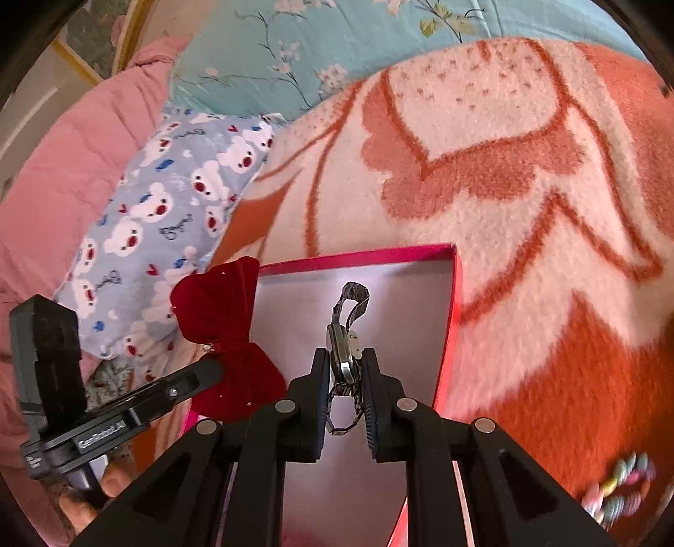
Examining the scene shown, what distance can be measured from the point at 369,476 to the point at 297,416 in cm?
8.2

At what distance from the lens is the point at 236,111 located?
1.330 ft

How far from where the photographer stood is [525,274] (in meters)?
0.127

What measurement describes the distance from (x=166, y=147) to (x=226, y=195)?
0.152 meters

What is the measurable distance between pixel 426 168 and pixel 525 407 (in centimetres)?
19.8

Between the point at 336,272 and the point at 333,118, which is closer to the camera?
the point at 336,272

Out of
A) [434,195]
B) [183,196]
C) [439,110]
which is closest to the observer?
[434,195]

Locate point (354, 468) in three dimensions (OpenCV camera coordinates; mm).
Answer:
(8, 103, 124)

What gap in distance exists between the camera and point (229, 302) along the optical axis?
172mm

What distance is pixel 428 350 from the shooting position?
0.437 feet

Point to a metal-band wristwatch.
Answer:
(342, 351)

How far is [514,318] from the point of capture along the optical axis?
0.121 m

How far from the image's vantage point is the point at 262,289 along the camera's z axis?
25.7cm

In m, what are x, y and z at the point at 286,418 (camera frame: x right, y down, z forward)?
(-0.016, 0.039, 0.070)

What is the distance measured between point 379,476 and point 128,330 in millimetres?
390

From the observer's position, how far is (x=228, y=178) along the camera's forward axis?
1.253ft

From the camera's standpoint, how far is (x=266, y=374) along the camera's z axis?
15.4 centimetres

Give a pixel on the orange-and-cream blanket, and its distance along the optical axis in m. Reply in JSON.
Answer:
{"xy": [527, 202], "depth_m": 0.140}

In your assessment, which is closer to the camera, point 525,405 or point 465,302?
point 525,405
